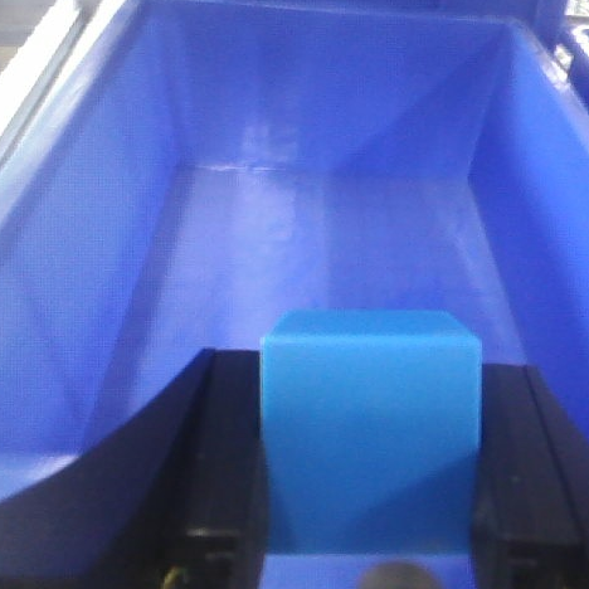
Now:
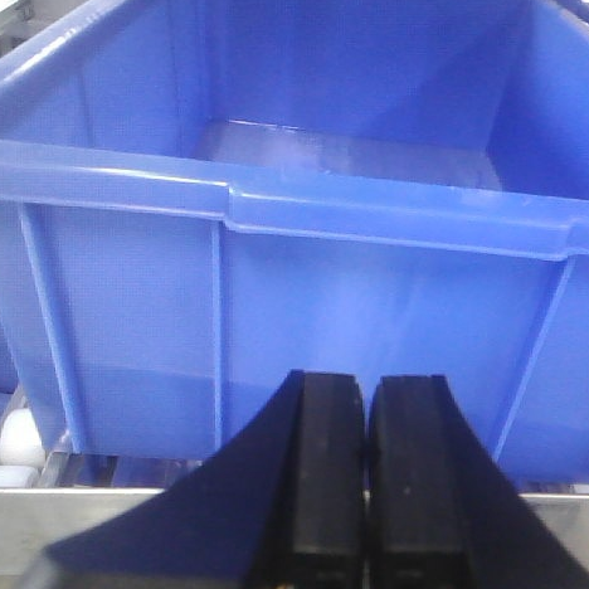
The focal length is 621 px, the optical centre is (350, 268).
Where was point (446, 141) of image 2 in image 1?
[425, 172]
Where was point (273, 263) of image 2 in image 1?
hidden
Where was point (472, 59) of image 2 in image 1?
[450, 92]
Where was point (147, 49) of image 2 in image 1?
[97, 150]
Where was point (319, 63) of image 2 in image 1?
[288, 104]
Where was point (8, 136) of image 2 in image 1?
out of view
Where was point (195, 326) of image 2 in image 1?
hidden
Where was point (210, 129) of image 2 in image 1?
[179, 176]
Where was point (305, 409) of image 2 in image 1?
on the gripper
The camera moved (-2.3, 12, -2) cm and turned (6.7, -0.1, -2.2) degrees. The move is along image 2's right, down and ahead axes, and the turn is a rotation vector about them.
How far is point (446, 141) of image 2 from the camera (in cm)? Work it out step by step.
In image 1: (425, 172)
Lens distortion: small
Without the rotation = (425, 172) rotated by (-6.7, 0.1, 2.2) degrees = (427, 248)
Shift in y = 248 − 141 = 107 px
Pixels from centre = 248 − 268 = -20 px
Depth = (focal length × move down − pixels from centre × move ahead) ÷ shift = (621 × 12 − (-20) × (-2)) ÷ 107 = (7452 − 40) ÷ 107 = 7412 ÷ 107 = 69.3 cm
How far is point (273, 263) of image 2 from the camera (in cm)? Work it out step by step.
In image 1: hidden, so can't triangulate
Estimated depth ≈ 24.7 cm
